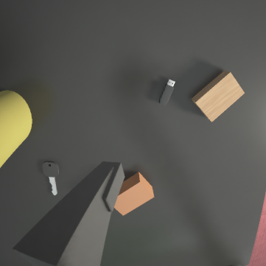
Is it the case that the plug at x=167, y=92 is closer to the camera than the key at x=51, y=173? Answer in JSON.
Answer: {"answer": true}
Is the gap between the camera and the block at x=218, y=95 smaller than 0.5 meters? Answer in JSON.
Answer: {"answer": true}
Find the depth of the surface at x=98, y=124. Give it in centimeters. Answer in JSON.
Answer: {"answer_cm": 27.5}
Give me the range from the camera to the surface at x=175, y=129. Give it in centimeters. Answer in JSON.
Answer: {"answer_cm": 28.0}
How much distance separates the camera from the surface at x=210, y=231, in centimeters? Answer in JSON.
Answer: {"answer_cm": 35.9}
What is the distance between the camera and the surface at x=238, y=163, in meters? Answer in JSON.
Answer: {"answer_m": 0.304}
